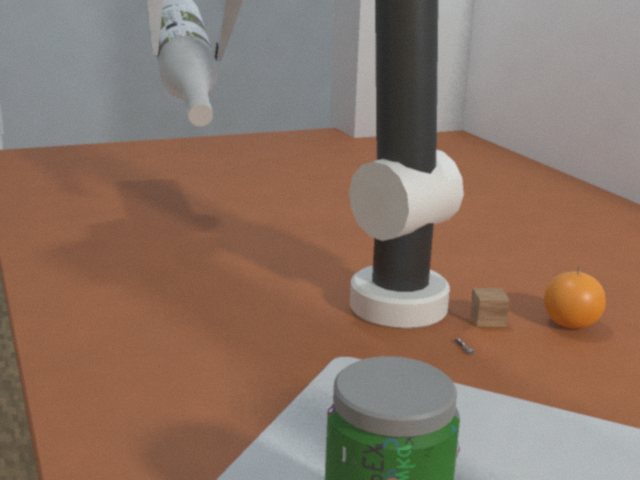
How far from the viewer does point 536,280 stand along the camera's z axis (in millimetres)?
1063

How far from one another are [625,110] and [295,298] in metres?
0.707

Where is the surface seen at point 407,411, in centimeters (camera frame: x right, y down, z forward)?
(5.2, 10.2, 51.0)

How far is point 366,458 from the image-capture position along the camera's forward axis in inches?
20.27

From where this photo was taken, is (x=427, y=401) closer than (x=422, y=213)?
Yes

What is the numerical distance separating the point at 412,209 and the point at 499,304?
153 mm

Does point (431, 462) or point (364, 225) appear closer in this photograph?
point (431, 462)

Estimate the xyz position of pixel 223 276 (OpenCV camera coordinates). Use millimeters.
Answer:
(-118, 45, 1044)

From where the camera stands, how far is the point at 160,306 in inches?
37.73

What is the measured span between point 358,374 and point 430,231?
1.295 feet

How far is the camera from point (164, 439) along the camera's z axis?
71.5 centimetres

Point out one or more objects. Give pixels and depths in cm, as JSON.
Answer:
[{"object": "jar", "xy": [392, 422], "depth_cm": 50.5}]

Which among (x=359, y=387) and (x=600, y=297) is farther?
(x=600, y=297)

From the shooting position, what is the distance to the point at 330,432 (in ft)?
1.762

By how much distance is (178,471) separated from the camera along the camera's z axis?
0.675 m

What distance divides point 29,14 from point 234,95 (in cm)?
82.5

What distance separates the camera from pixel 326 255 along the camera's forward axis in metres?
1.120

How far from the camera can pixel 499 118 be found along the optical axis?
1703mm
